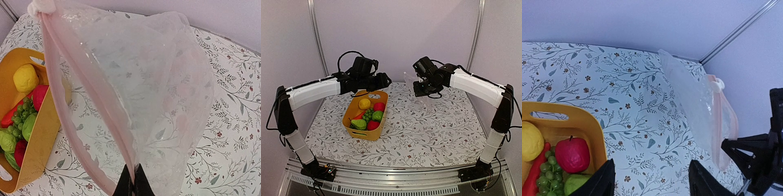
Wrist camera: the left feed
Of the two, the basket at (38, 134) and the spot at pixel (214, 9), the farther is the spot at pixel (214, 9).
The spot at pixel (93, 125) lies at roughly 309 mm from the camera.
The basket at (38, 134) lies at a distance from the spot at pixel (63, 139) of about 91 mm.
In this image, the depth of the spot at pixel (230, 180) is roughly 258 mm.
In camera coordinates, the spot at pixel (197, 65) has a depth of 339 mm.
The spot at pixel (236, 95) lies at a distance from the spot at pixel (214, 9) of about 268 mm.
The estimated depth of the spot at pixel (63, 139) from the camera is 299 mm.
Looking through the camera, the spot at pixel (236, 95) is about 323 mm away.
